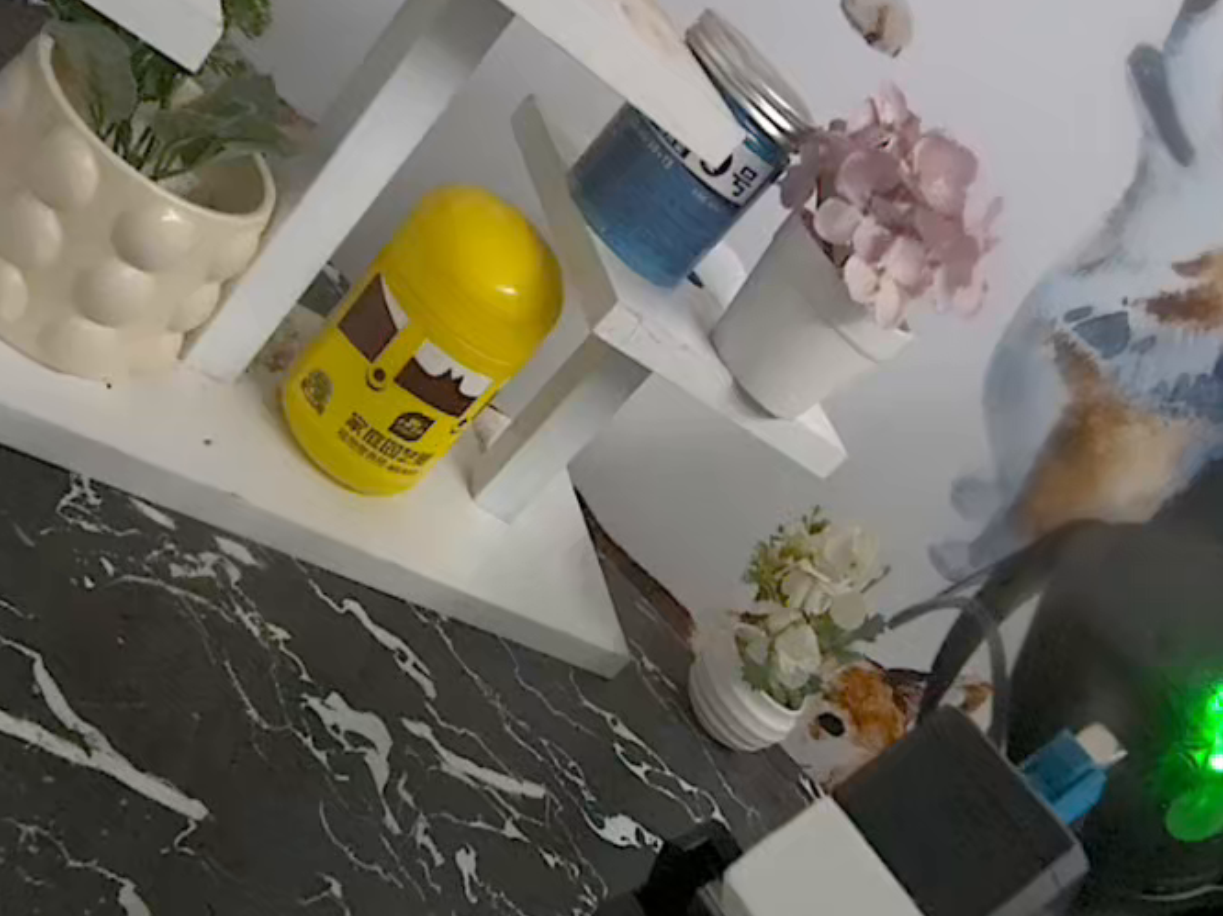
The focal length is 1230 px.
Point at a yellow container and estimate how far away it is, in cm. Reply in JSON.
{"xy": [443, 323], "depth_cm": 48.5}
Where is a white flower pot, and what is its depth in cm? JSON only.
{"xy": [89, 254], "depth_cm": 41.6}
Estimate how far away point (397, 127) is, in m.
0.46
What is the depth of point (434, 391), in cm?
50.0
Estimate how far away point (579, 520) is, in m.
0.68
